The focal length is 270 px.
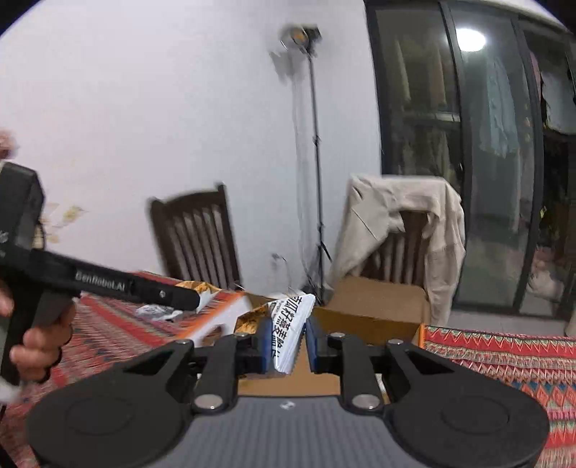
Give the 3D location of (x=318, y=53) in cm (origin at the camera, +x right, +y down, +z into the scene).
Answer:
(19.2, -136.2, 137.1)

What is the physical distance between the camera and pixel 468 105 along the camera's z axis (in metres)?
1.237

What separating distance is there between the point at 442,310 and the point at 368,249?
437 mm

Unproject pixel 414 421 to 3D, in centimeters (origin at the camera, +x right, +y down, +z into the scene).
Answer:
(2.7, 3.5, 4.5)

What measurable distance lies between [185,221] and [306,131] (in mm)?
1018

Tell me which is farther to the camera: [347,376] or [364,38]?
[364,38]

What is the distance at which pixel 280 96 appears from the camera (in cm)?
144.7

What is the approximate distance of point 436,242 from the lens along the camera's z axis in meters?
0.957

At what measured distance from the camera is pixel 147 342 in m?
0.465

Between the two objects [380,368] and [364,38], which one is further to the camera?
[364,38]

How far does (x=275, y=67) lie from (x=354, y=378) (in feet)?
5.915

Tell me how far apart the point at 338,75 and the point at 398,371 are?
1.840 metres

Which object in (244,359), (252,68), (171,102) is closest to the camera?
(244,359)

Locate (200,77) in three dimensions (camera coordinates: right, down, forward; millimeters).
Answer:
(-390, -803, 925)

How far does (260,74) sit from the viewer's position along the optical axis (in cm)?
126.1

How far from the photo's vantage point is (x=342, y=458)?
39 mm

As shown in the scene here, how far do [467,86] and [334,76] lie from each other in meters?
0.911

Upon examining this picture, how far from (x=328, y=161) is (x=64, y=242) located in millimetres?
1501

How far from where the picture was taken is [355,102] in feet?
4.808

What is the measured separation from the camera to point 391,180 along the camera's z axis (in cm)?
102.2

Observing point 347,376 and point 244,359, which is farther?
point 244,359

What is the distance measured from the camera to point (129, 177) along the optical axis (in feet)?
2.483

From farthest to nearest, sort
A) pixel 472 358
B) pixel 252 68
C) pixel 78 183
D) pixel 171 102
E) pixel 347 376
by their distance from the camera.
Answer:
1. pixel 252 68
2. pixel 171 102
3. pixel 78 183
4. pixel 472 358
5. pixel 347 376
